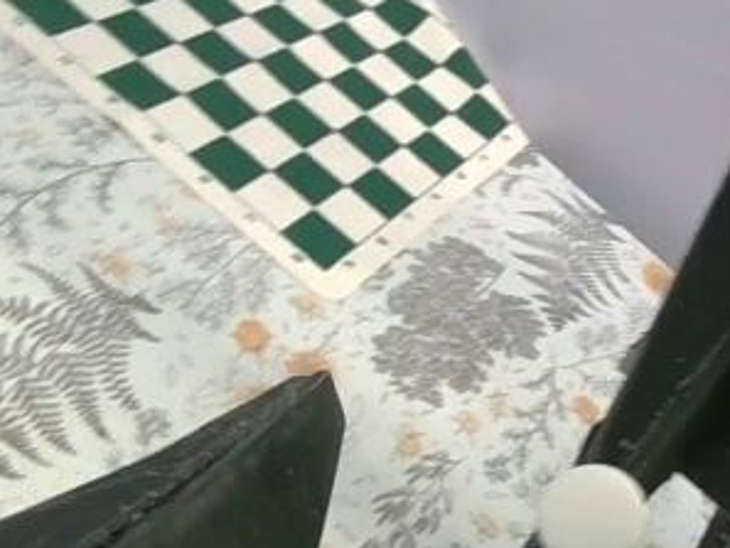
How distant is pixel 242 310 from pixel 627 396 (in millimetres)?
448

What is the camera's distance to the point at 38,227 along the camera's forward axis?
60.9cm

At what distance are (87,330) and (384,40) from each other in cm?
38.2

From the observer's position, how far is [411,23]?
89.0 cm

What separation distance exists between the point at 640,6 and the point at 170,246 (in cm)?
40.5

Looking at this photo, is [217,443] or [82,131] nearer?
[217,443]

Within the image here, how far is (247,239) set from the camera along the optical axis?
2.175 feet

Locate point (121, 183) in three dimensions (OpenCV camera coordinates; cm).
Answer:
(-13.4, -5.2, 65.2)

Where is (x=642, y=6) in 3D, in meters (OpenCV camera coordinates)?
(0.214, -0.209, 0.795)

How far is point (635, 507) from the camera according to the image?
0.486 feet

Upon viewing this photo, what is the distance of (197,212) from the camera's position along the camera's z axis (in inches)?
26.04

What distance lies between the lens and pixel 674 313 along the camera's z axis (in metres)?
0.193

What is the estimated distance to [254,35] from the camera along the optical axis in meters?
0.794

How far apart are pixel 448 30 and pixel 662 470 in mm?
737

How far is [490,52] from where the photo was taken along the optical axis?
89.2cm

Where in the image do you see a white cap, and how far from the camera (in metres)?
(598, 532), 0.147 metres

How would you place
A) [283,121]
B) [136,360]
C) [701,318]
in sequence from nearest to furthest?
[701,318] → [136,360] → [283,121]

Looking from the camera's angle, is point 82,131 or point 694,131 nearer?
point 82,131
